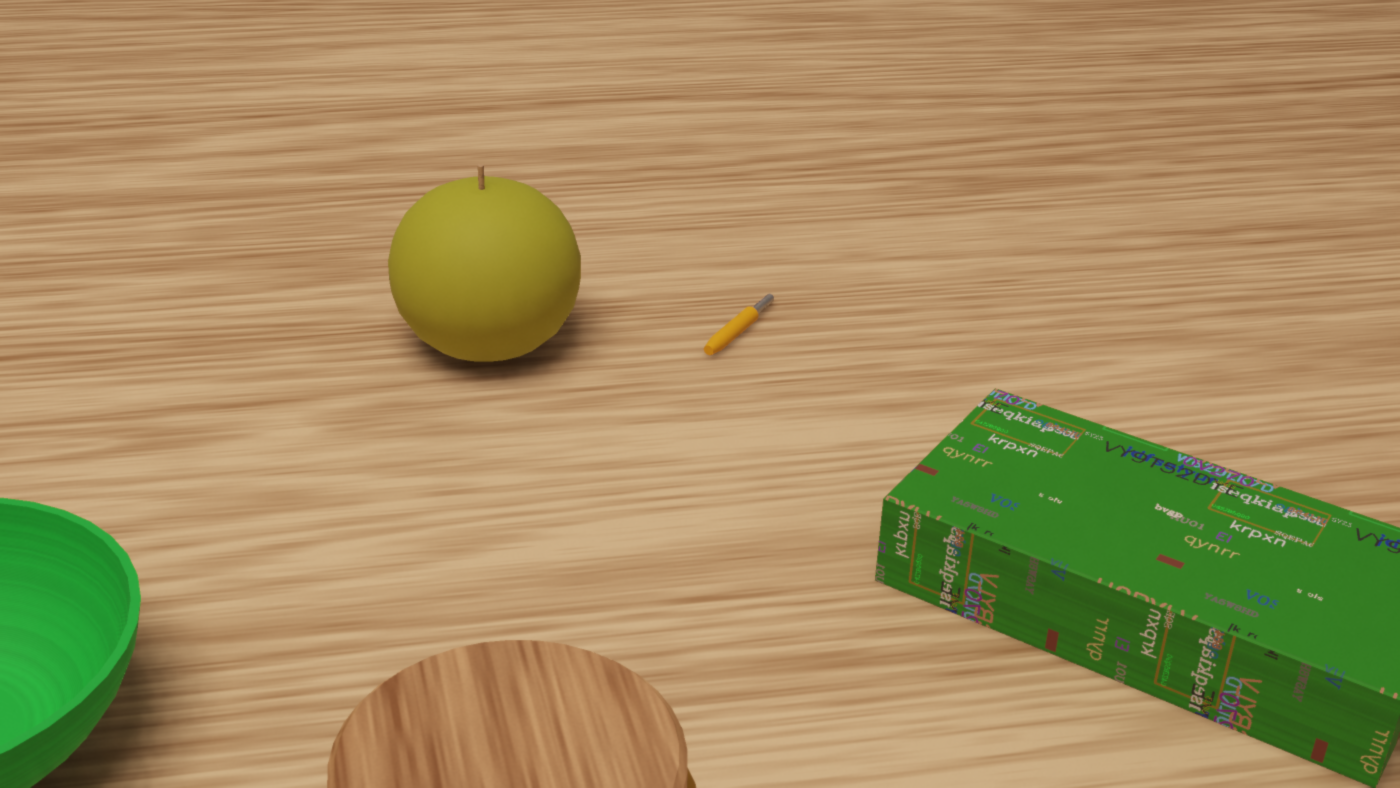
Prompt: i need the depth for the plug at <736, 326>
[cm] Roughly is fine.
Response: 74cm

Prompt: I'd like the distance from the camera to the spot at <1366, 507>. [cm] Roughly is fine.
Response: 65cm

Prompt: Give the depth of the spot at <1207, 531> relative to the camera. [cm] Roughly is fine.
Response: 57cm

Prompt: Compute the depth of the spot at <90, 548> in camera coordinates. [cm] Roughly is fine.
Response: 54cm

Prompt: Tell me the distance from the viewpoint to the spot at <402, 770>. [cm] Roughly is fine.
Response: 38cm

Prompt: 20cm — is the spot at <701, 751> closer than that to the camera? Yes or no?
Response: No

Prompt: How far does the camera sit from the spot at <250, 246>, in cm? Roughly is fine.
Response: 80cm

